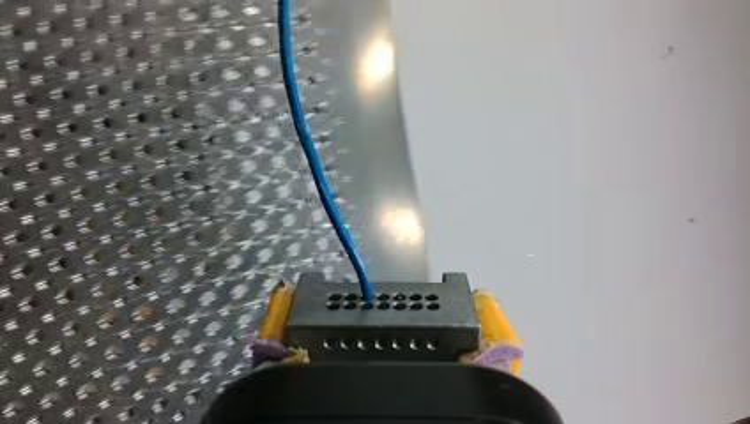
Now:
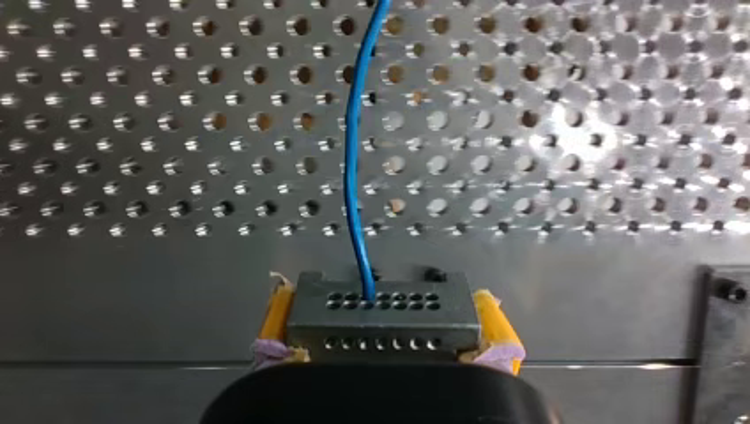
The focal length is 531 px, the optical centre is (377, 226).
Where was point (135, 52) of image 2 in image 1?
out of view
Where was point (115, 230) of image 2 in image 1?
out of view
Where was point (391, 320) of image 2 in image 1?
moved
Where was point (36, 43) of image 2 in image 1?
out of view
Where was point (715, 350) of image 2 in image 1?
out of view
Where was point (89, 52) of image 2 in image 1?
out of view
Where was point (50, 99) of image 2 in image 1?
out of view
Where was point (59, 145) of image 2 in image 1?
out of view
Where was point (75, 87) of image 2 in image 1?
out of view
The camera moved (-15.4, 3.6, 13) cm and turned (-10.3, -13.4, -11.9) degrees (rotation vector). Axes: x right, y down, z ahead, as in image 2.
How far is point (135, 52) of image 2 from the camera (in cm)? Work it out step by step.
In image 1: out of view, so can't triangulate
Estimated depth ≈ 23.2 cm
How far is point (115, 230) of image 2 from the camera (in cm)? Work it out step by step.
In image 1: out of view, so can't triangulate
Estimated depth ≈ 25.2 cm
